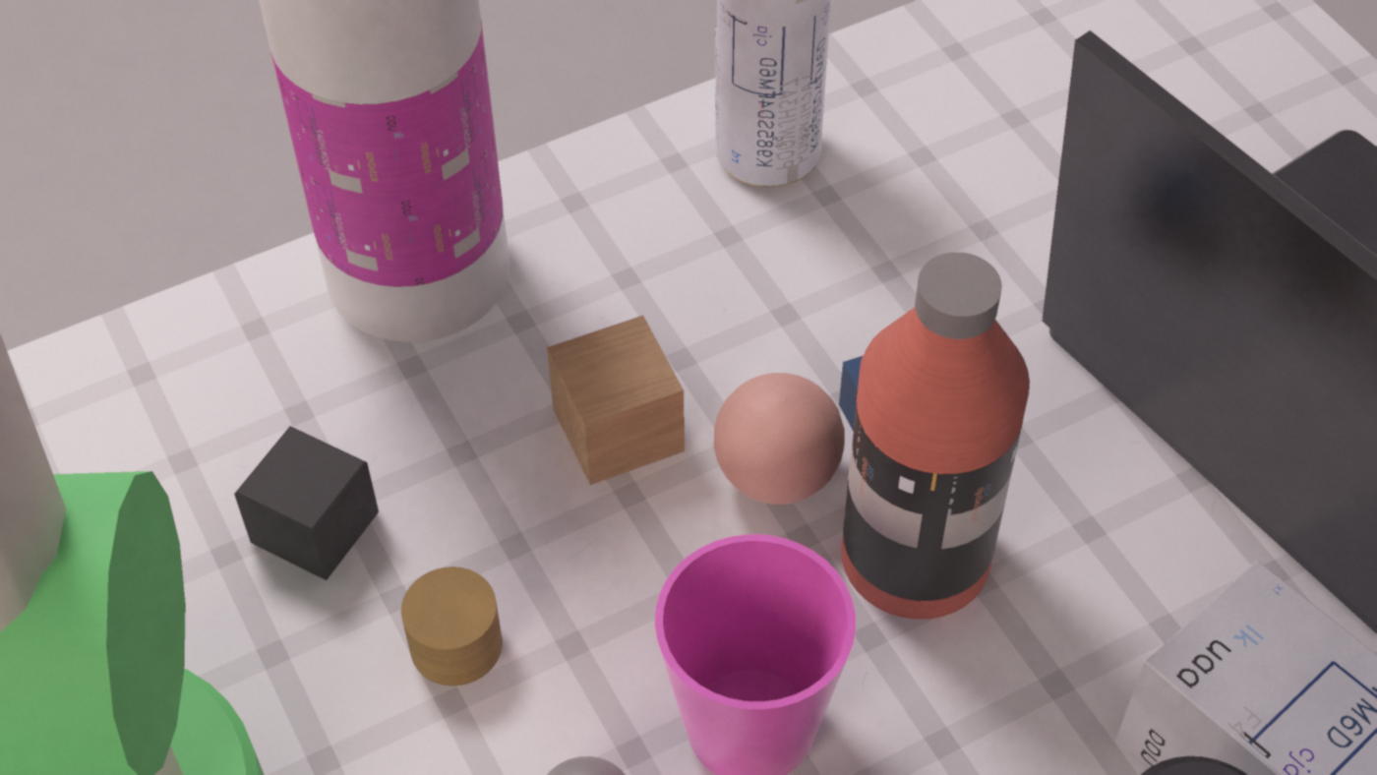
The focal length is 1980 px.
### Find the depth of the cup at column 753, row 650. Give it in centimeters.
80.5

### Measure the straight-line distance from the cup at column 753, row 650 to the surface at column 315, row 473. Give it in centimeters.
19.8

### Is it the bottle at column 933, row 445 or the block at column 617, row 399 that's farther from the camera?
block

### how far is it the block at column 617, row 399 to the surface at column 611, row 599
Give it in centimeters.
8.5

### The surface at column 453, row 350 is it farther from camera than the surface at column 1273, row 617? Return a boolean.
True

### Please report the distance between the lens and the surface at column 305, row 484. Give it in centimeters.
82.7

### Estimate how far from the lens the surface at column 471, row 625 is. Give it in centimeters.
79.7

